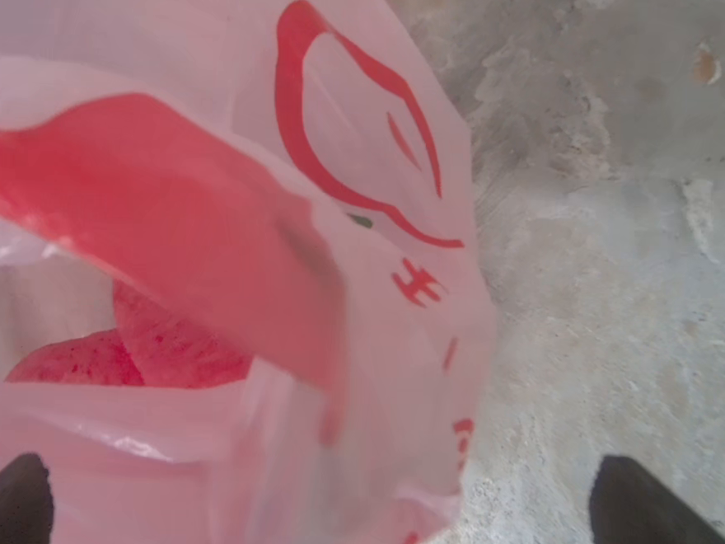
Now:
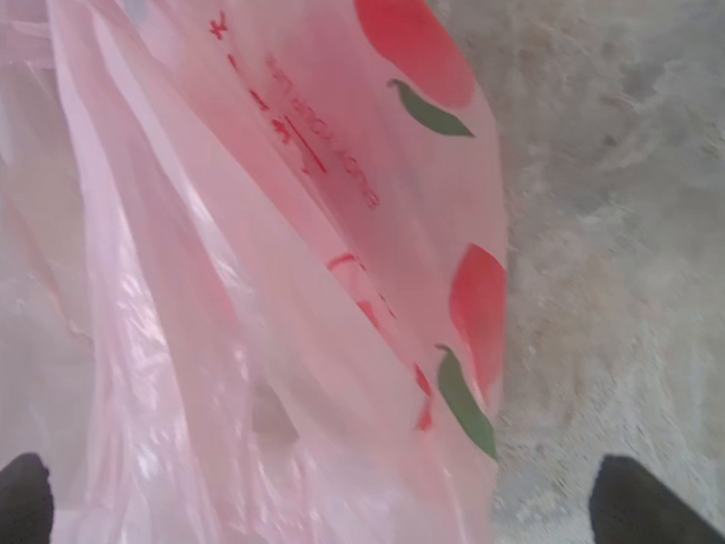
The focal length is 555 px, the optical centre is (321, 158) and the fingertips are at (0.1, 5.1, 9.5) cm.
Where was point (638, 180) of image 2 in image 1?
[480, 224]
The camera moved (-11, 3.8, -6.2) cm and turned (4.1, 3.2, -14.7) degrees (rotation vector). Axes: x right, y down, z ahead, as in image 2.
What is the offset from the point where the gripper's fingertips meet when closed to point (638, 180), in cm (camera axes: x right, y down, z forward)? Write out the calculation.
Same point in image 1: (480, 224)
Lens distortion: small
Without the rotation = (480, 224) rotated by (-4.1, -3.2, 14.7) degrees = (422, 298)
Shift in x = 422 - 638 = -216 px
Pixels from centre = 422 - 321 = 101 px
Depth = (focal length * move right - pixels from centre * move ahead) / shift = (555 * (-11) - 101 * (-6.2)) / (-216) = (-6105 - (-626.2)) / (-216) = -5478.8 / (-216) = 25.4 cm
Right of the camera = (x - centre x) * depth / focal length = (638 - 321) * 25.4 / 555 = 14.5 cm
Down from the camera = (y - centre y) * depth / focal length = (180 - 158) * 25.4 / 555 = 1.0 cm
From the fingertips = (right, down, depth) - fingertips = (14.5, 1.0, 25.4) - (0.1, 5.1, 9.5) = (14.4, -4.1, 15.9) cm
Between the fingers? no
